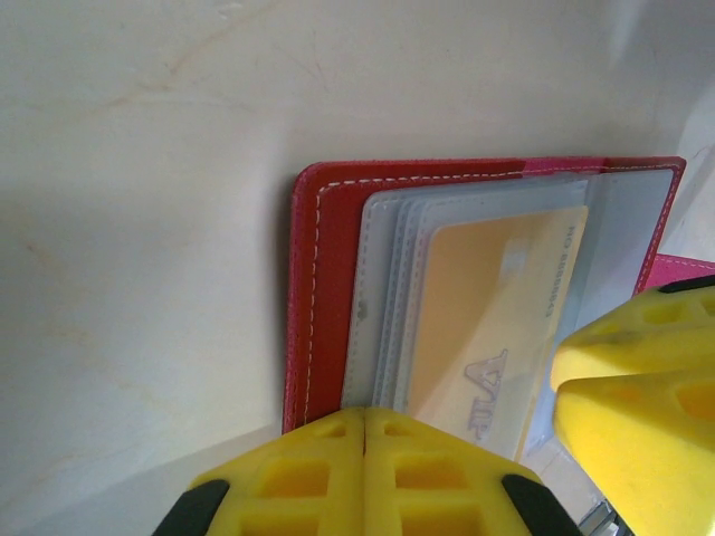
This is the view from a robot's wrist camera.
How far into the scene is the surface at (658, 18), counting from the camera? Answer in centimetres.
12.8 cm
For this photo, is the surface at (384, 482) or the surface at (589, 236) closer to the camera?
the surface at (384, 482)
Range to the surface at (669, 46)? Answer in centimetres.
13.8 cm
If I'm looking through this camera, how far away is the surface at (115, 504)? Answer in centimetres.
7.0 cm
